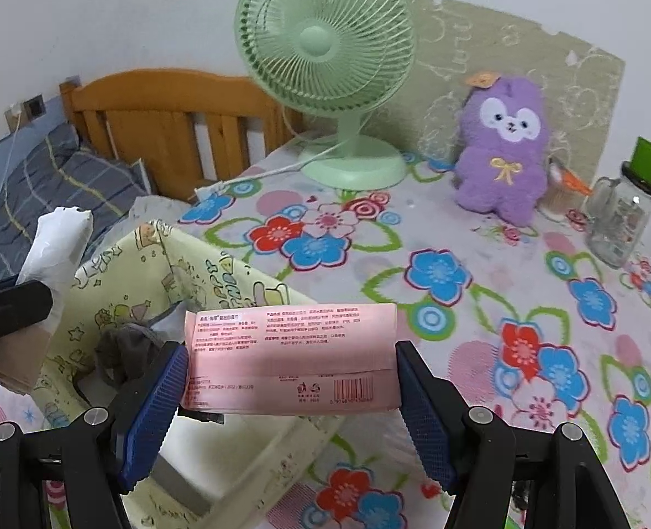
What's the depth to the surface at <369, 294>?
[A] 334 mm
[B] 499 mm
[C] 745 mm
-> [A] 334 mm
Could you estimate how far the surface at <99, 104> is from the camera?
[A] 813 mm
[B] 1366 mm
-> [A] 813 mm
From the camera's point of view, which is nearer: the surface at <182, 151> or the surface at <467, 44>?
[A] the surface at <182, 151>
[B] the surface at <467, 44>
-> [B] the surface at <467, 44>
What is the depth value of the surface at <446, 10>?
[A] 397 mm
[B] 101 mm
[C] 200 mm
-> [A] 397 mm
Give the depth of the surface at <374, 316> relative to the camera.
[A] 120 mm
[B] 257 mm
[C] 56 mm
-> [A] 120 mm
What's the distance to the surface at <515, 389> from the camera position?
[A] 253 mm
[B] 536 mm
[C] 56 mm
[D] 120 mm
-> [A] 253 mm
